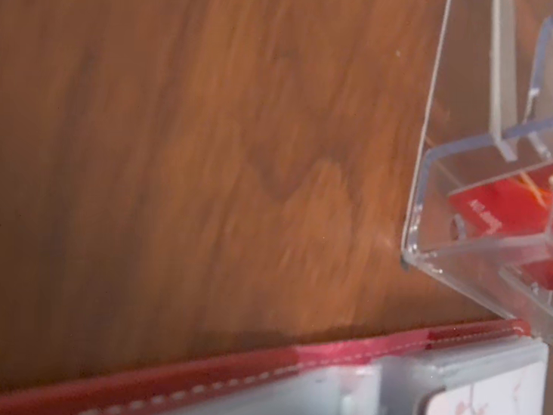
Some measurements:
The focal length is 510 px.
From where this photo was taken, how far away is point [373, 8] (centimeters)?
9.9cm.

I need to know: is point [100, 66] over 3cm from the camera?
Yes.

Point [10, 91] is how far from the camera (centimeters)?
6.0cm.

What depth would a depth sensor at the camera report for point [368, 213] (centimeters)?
9.8cm.

